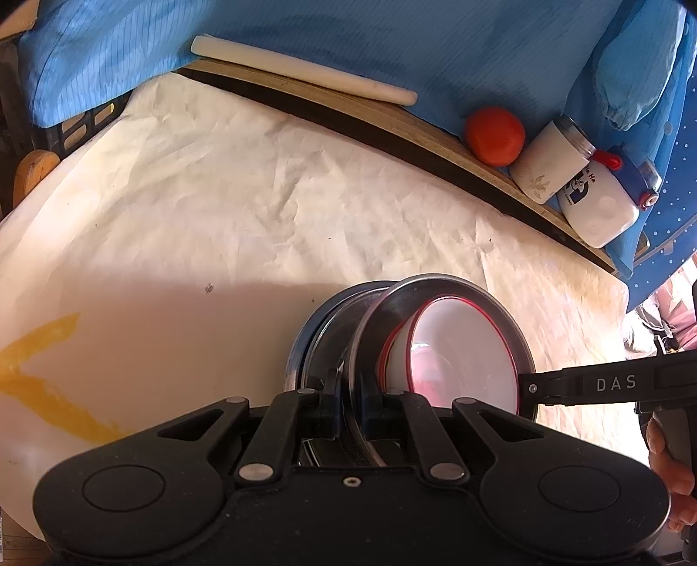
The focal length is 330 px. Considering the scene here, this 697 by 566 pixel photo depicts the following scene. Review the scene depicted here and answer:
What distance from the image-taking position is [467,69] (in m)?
0.27

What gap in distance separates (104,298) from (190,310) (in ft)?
0.18

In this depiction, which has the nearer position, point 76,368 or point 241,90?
point 76,368

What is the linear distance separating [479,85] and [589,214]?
0.702 feet

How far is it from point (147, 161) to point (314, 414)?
0.825 feet

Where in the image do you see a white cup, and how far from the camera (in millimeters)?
(551, 168), 295 millimeters

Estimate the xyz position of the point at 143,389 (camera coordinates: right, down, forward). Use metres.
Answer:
(-0.108, 0.046, 0.140)

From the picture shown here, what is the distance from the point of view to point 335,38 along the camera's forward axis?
0.26 m

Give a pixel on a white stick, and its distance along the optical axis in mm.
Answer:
(301, 70), 243 mm

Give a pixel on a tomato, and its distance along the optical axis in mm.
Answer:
(495,135), 289 mm

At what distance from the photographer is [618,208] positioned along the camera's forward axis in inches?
11.67

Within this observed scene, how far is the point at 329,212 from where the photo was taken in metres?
0.27

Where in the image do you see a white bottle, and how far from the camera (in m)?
[606, 205], 0.305 m

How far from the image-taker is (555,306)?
358 millimetres

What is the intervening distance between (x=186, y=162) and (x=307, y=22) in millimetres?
189

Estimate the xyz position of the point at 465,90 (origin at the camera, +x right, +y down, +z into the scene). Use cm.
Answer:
(13.0, -23.9, 29.7)

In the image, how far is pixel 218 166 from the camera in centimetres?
24.6

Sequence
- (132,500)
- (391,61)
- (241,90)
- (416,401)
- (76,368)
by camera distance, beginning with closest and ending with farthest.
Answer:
(132,500), (416,401), (76,368), (241,90), (391,61)

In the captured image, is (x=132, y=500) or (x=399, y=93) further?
(x=399, y=93)

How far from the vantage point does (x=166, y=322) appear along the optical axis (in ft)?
0.54

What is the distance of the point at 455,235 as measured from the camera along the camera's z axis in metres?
0.33
